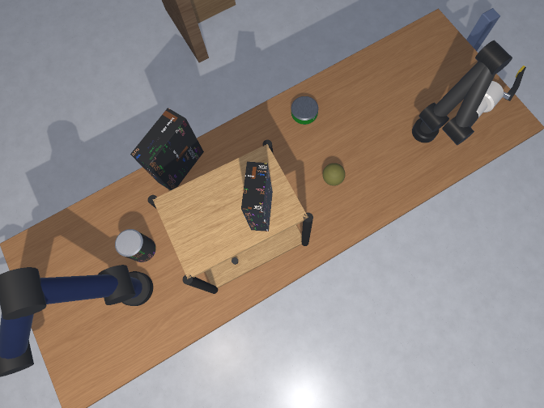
1. Checking: how far is the ball at 333,174 from my camera right now? In meters, please.
Depth: 1.111 m.
2. The box at 257,196 further away than the can at 304,110? (yes/no)
No
3. Need to know the nearer one: the surface at 144,314 or the surface at 276,342.
The surface at 144,314, by the look of it.
4. Check whether the distance from the camera to the surface at 466,91 is below 0.8 m. (yes/no)
No
5. Measure how much further back the surface at 303,269 is relative to the surface at 251,206. In meters, please.
About 0.410 m.
6. Compute the depth of the surface at 374,82 in camera coordinates. In meters, please.
About 1.262 m from the camera.
7. Work out how far the surface at 422,127 is from the camera's viewpoint. In meters, please.
About 1.155 m from the camera.
